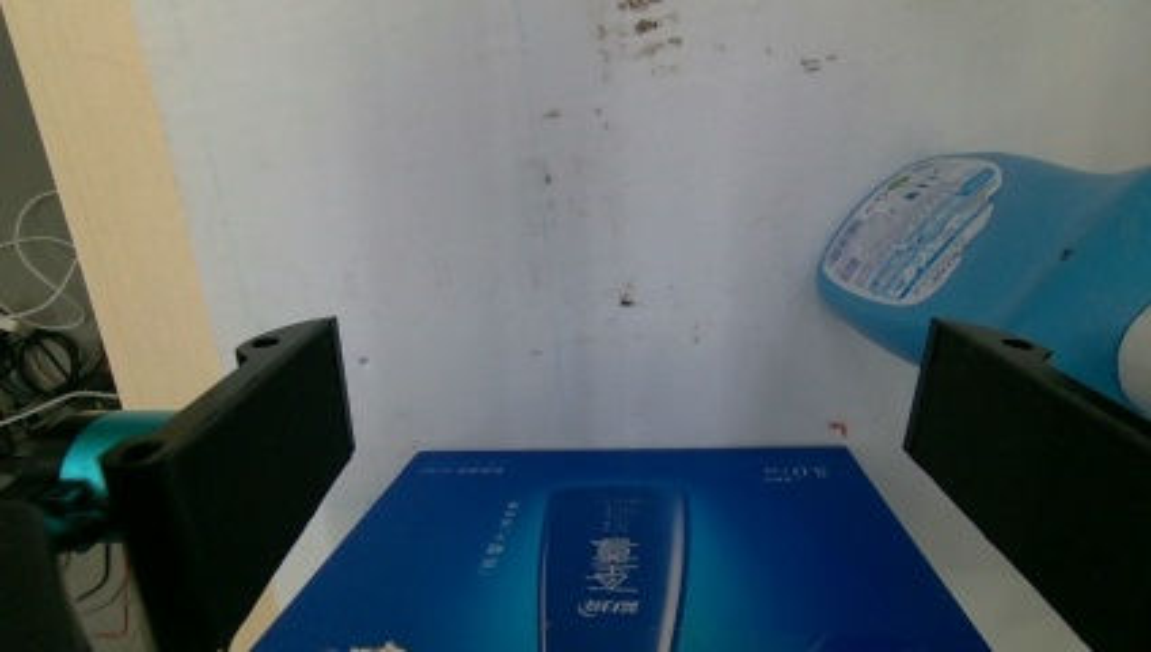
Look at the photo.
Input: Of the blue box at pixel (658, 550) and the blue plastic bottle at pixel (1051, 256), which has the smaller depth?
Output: blue plastic bottle
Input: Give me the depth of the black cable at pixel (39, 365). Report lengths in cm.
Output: 116.0
